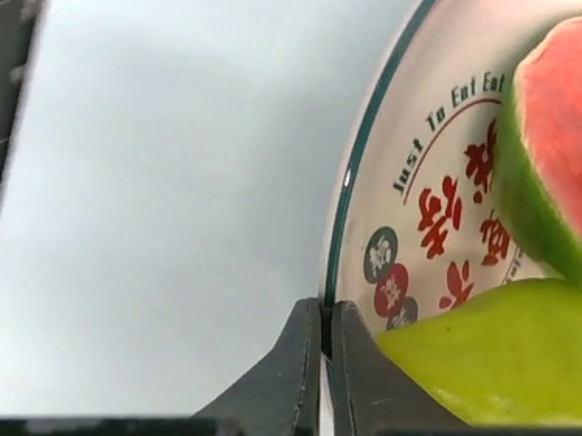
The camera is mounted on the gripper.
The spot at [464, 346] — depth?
0.158 m
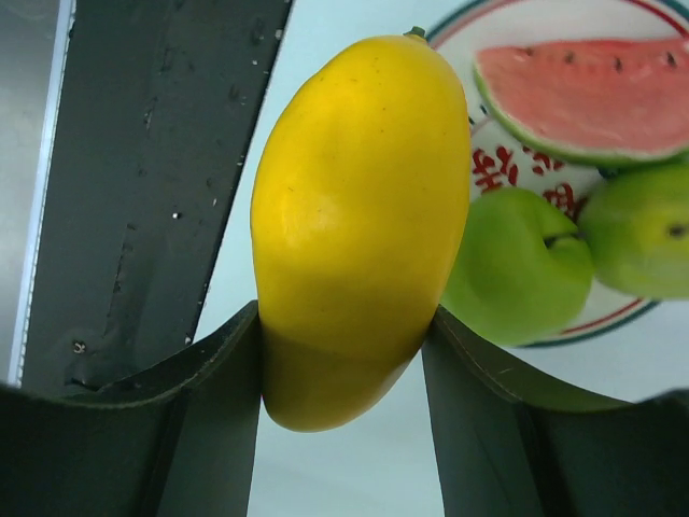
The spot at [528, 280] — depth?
0.190 m
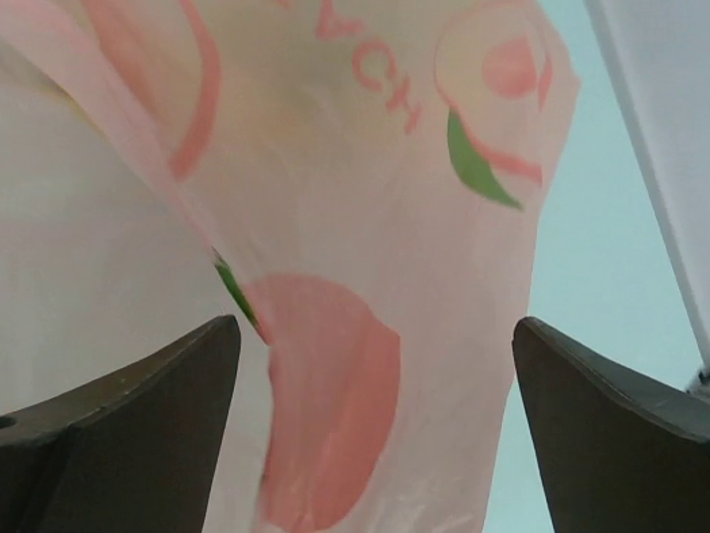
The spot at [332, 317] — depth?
0.315 m
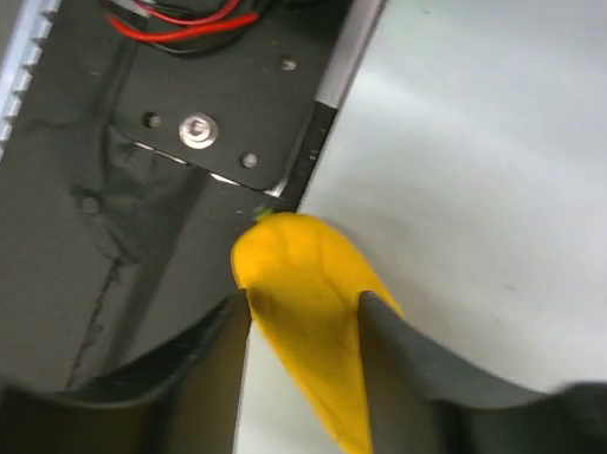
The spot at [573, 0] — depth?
0.189 m
